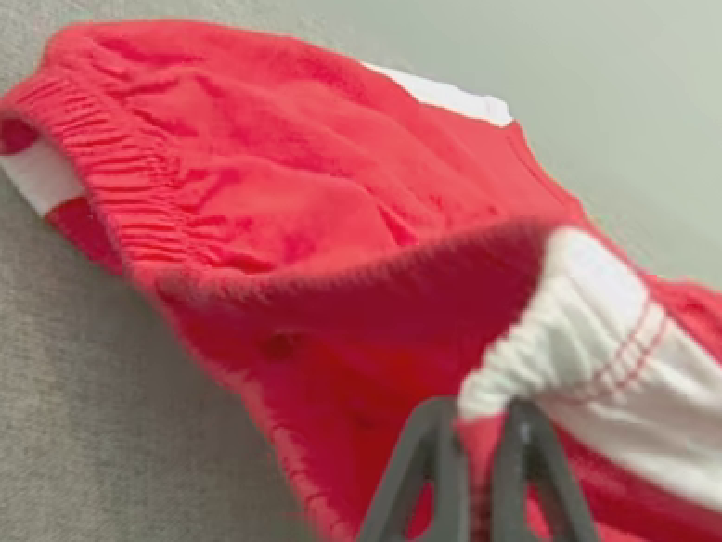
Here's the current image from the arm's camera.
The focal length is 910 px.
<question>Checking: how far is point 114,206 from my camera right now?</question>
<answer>Around 20 centimeters.</answer>
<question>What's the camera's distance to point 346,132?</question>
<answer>Around 27 centimeters.</answer>
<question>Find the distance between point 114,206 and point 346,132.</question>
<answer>Around 9 centimeters.</answer>
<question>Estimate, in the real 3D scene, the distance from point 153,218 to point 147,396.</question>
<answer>Around 4 centimeters.</answer>
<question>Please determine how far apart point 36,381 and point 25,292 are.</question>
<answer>Around 2 centimeters.</answer>
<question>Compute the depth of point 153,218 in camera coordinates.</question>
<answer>Around 20 centimeters.</answer>
